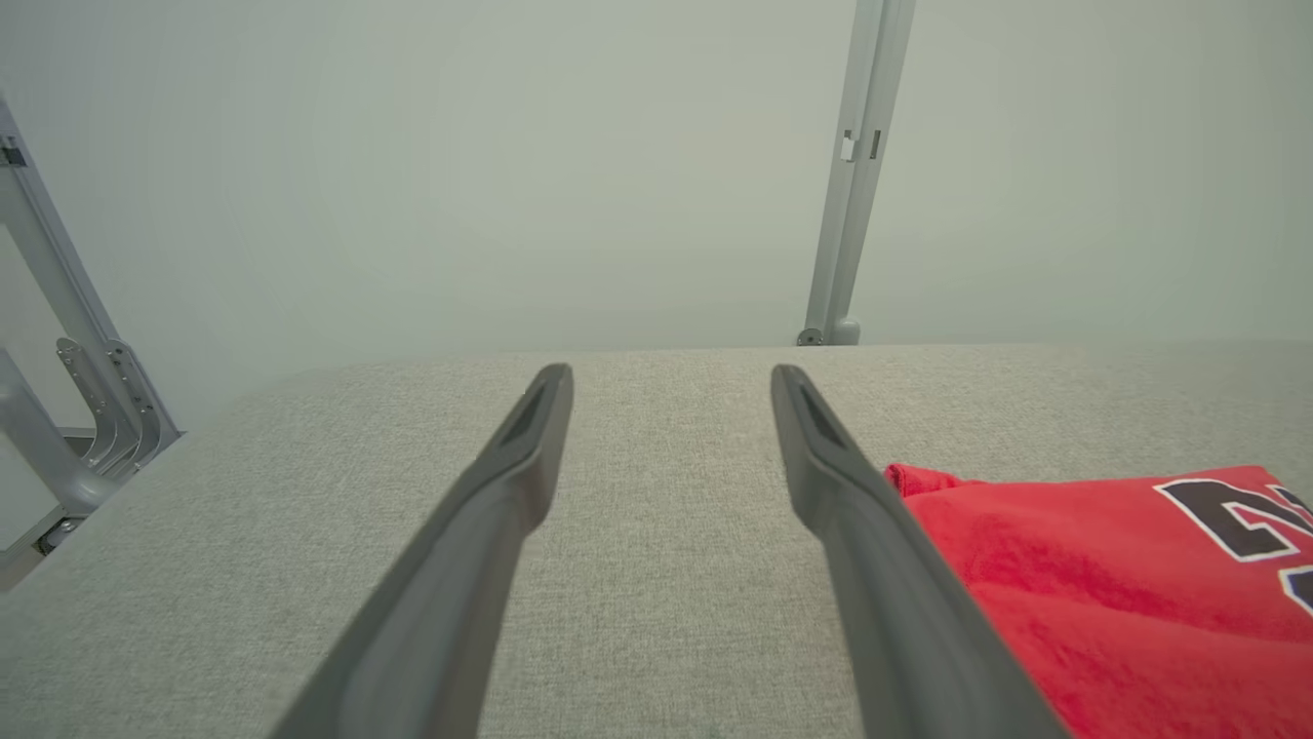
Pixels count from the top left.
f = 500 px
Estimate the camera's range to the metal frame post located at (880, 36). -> 56.0 cm
